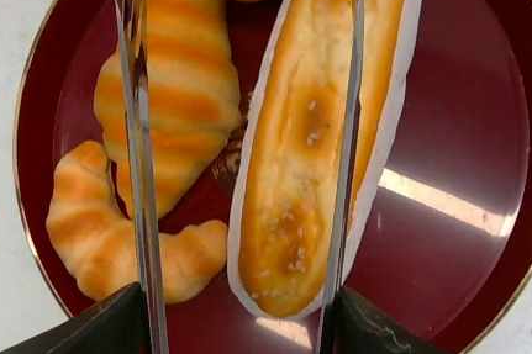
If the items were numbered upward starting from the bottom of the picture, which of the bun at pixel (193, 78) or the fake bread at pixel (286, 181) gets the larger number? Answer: The bun.
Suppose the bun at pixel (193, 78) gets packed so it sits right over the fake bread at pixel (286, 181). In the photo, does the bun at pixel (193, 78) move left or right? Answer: Right.
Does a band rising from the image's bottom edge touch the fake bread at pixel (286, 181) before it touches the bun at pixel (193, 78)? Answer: Yes.
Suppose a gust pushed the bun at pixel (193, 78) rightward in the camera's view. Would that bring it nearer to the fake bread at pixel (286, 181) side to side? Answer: Yes.
